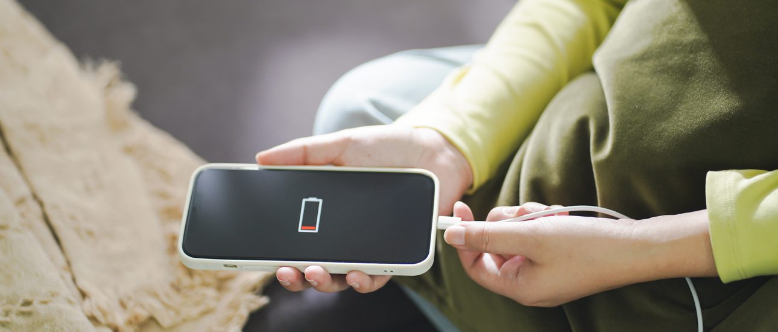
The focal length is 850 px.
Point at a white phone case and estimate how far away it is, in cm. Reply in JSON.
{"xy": [304, 264], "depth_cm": 49.2}
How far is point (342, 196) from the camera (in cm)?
51.4
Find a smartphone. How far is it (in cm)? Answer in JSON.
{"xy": [309, 217], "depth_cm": 50.7}
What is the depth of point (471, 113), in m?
0.548
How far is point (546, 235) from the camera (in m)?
0.463
